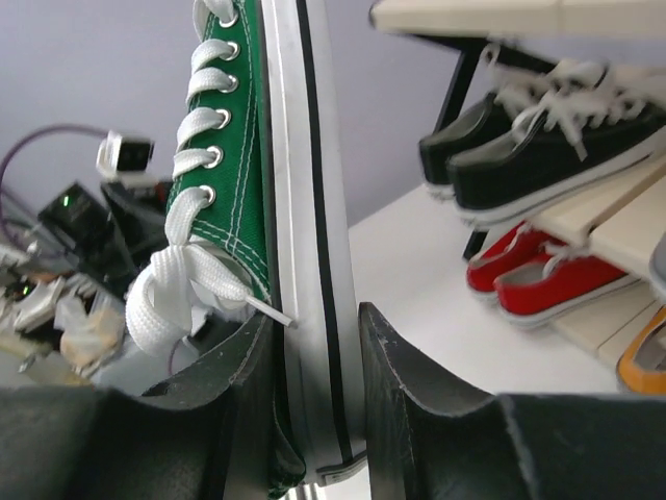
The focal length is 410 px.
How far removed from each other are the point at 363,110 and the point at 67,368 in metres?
0.900

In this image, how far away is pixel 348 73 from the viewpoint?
31.05 inches

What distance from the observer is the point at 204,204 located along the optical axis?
5.93 inches

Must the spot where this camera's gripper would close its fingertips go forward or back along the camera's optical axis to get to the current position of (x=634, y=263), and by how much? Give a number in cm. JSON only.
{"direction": "forward", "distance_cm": 17.6}

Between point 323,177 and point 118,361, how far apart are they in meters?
1.068

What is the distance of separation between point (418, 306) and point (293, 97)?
1.919 ft

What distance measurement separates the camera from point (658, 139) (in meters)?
0.367

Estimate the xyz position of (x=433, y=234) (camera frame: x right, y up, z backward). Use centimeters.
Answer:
(19.3, 3.6, -78.3)

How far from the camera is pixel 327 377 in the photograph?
12.2 cm

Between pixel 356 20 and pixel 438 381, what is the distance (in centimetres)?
80.1

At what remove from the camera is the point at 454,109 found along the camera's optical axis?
51.5 centimetres

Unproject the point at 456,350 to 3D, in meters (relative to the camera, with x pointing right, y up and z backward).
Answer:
(0.182, -0.143, -0.599)

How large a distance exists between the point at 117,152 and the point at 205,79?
0.331 metres

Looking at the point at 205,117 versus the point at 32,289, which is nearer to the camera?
the point at 205,117

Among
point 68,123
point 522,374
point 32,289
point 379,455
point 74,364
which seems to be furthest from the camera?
point 32,289

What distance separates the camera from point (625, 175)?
1.242 feet

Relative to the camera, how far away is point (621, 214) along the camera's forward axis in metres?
0.353

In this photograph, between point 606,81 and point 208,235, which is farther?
point 606,81

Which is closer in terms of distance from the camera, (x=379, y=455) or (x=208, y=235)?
(x=379, y=455)

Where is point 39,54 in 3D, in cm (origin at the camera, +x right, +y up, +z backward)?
(-47.8, 32.3, -65.6)

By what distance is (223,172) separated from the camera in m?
0.155

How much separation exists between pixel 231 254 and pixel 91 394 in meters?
0.115

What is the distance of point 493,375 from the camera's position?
54.8 cm

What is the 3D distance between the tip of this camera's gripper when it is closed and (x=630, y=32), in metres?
0.214

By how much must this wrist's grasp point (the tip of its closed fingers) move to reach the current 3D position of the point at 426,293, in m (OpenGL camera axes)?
(0.163, -0.048, -0.549)

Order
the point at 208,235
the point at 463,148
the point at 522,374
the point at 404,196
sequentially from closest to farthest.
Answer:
the point at 208,235 → the point at 463,148 → the point at 522,374 → the point at 404,196

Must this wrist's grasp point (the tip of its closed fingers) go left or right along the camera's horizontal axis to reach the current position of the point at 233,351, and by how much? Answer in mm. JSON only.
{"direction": "left", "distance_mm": 19}
